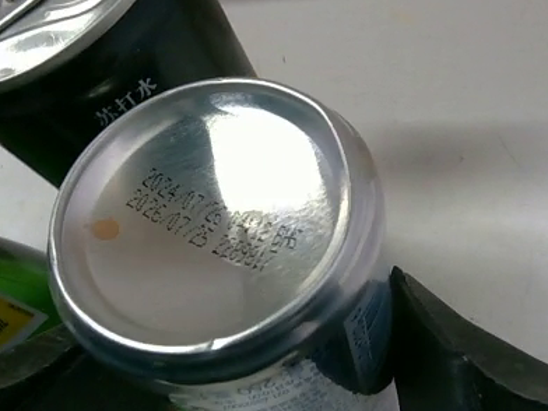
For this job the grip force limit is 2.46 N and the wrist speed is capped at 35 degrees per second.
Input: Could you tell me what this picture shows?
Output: A metal can is seen with its silver bottom facing the camera, with a dark can and part of something green beside it on a pale surface.
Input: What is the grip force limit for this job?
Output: The grip force limit is 2.46 N.
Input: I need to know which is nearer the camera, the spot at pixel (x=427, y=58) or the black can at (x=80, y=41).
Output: the black can at (x=80, y=41)
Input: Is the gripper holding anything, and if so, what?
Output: Apparently a metal drink can
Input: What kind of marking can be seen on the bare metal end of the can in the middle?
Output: It has two lines of dark dotted print that look like date and batch codes.
